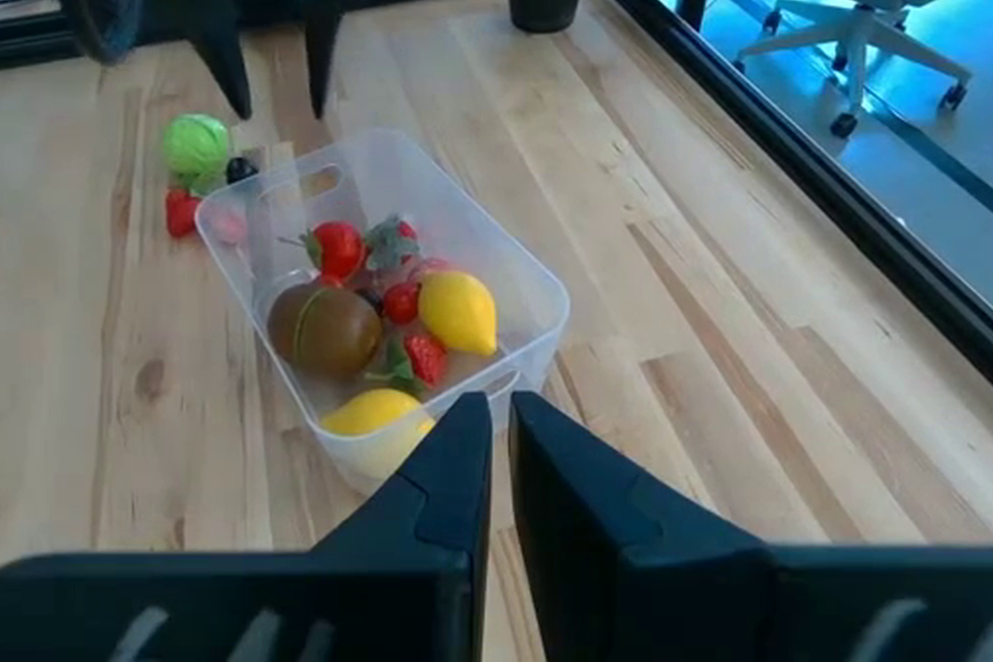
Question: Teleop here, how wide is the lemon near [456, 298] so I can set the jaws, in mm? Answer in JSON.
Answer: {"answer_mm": 41}

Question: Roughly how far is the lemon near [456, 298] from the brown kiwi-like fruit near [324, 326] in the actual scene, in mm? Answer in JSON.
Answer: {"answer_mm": 77}

